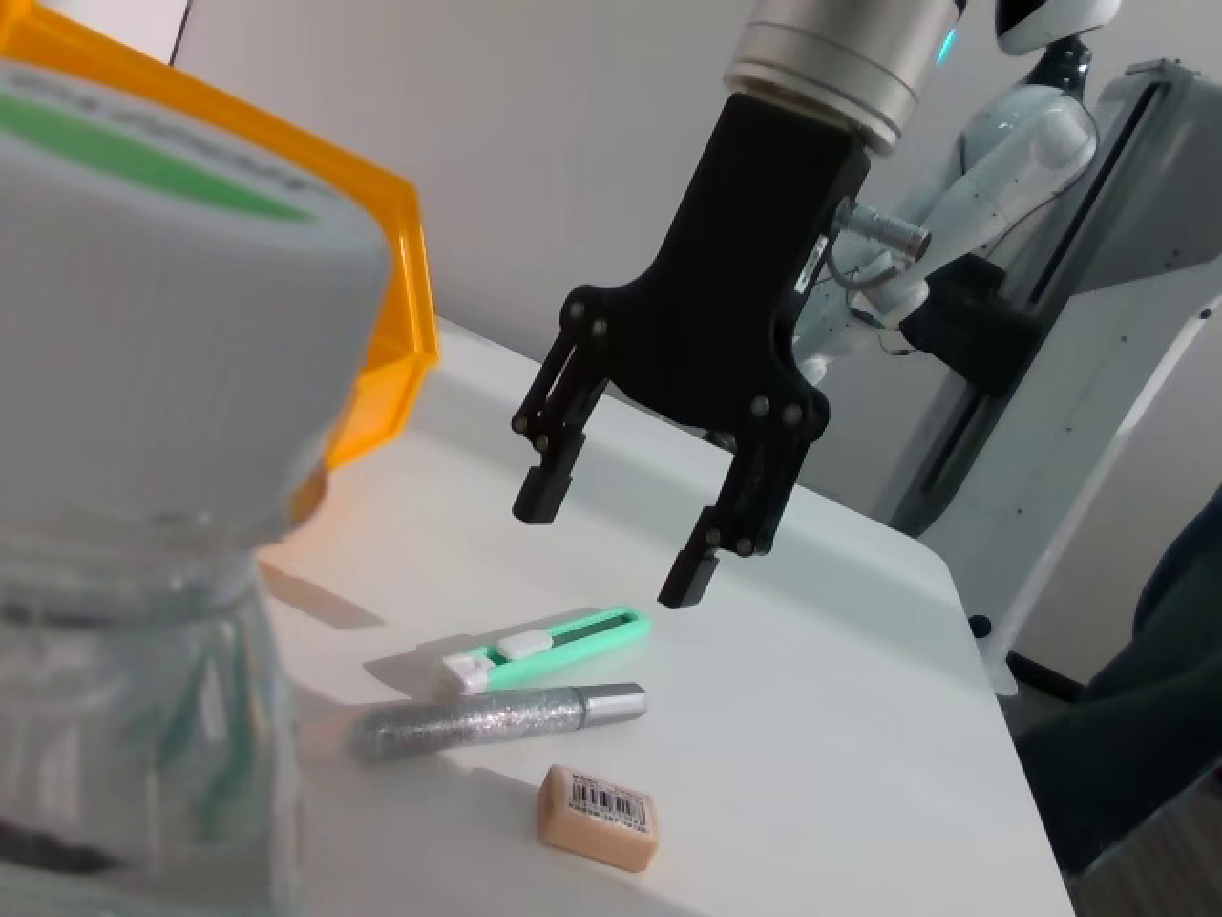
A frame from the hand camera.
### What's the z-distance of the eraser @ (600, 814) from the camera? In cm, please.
~32.0 cm

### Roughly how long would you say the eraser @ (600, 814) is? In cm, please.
~3.5 cm

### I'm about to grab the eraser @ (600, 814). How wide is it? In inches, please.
~0.9 in

